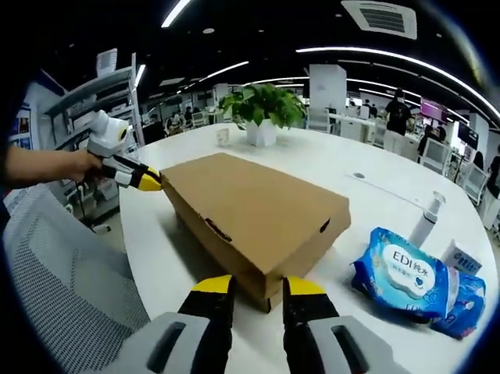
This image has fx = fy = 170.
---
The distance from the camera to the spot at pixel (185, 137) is 1160 mm.
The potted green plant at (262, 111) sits 560 mm from the camera.
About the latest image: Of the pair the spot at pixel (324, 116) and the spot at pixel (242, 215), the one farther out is the spot at pixel (324, 116).
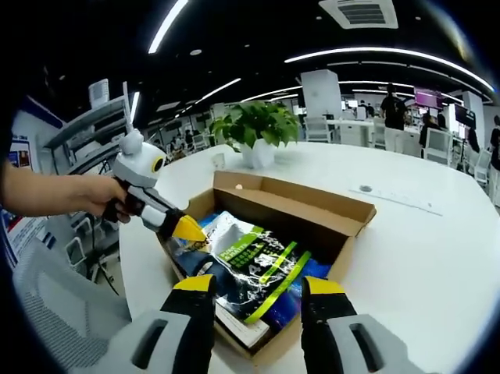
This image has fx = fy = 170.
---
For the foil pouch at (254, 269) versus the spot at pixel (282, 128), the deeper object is the spot at pixel (282, 128).
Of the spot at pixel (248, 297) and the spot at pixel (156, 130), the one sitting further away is the spot at pixel (156, 130).
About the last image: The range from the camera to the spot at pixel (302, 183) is 501 mm.
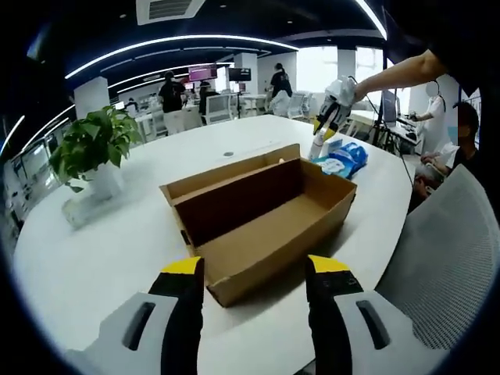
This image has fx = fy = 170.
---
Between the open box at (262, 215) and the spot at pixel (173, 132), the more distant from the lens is the spot at pixel (173, 132).
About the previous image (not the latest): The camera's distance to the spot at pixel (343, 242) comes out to 161 mm.
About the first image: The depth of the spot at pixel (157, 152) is 862 mm.
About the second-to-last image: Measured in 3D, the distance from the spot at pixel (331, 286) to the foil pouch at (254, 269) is 104 mm.
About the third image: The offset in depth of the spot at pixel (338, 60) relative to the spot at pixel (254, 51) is -1486 mm.
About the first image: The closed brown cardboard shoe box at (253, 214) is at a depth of 150 mm.
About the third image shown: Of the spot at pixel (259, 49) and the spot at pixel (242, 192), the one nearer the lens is the spot at pixel (242, 192).
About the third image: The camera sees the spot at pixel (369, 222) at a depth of 303 mm.
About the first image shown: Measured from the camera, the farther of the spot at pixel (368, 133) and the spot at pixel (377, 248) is the spot at pixel (368, 133).
